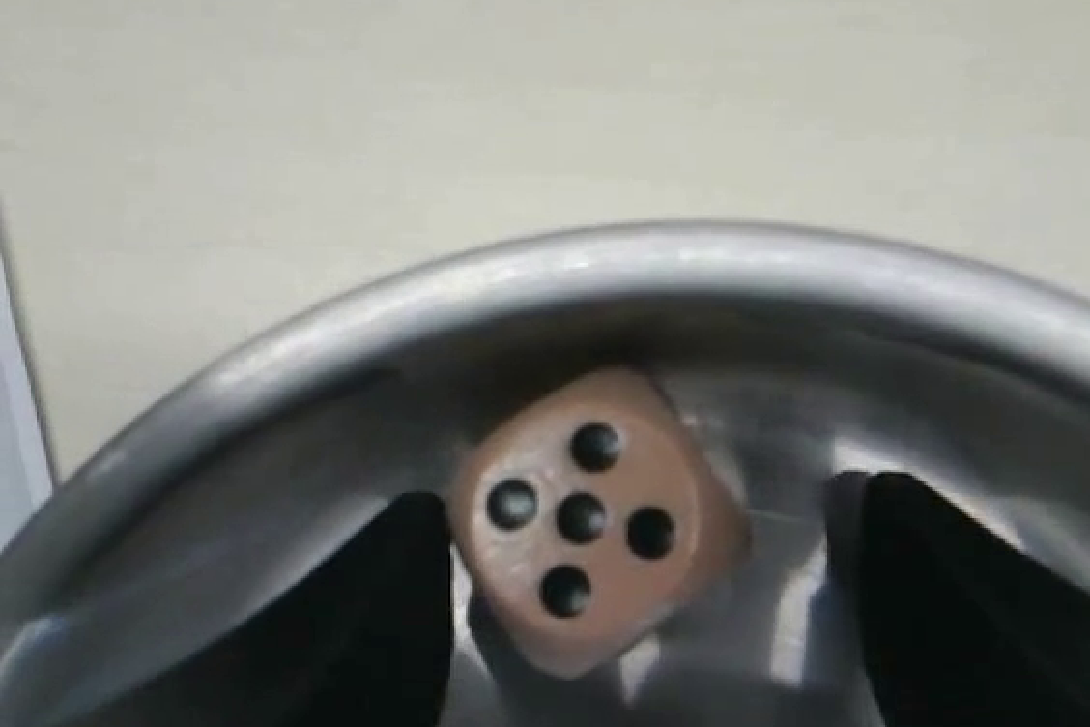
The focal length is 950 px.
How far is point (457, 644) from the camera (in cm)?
13.5
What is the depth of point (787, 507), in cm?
13.4
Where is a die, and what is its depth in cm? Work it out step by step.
Pixel: (594, 519)
Edges: (483, 594), (694, 443)
Size in the image = sqrt((694 - 483)**2 + (594 - 443)**2) = 259 px
Real size ~ 2.9 cm
Distance = focal length * real size / size in the image = 950 * 2.9 / 259 = 10.6 cm
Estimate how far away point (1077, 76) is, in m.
0.140
